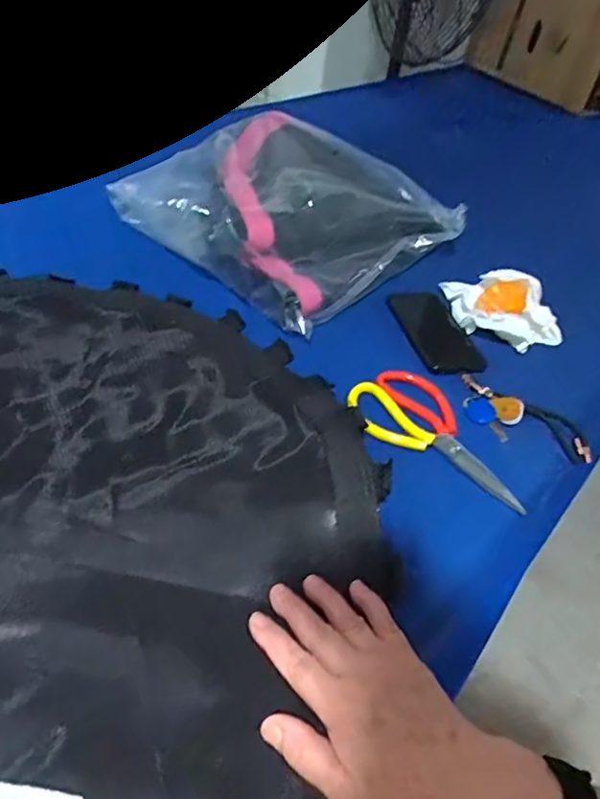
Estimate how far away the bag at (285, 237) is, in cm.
85.0
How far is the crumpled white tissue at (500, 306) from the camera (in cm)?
76.0
